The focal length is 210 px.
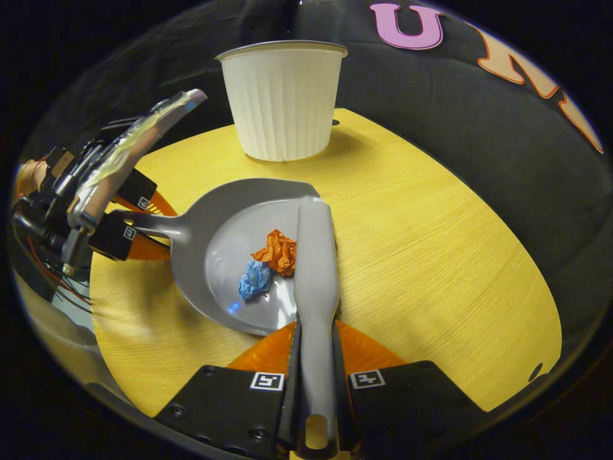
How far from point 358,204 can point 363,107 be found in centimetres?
48.6

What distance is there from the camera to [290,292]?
194 mm

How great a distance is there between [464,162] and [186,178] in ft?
1.926

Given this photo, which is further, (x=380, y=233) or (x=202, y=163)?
(x=202, y=163)

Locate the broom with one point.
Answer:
(315, 255)

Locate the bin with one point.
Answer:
(283,99)

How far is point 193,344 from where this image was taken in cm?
16.9

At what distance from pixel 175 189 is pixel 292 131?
0.775ft

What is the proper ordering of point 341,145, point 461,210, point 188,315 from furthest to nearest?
point 341,145 > point 461,210 > point 188,315

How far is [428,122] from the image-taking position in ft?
1.205

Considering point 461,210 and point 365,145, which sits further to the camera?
point 365,145

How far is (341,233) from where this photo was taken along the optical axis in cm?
25.1

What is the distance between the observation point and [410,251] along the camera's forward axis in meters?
0.234

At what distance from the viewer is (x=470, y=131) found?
0.281 metres

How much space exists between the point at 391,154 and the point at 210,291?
0.411 meters

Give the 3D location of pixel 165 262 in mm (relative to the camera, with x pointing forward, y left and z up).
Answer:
(232, 196, -49)

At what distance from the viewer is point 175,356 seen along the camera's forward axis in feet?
0.507

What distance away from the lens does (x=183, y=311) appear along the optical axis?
194mm

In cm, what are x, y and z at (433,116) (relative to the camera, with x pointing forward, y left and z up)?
(34.5, -29.5, 31.0)
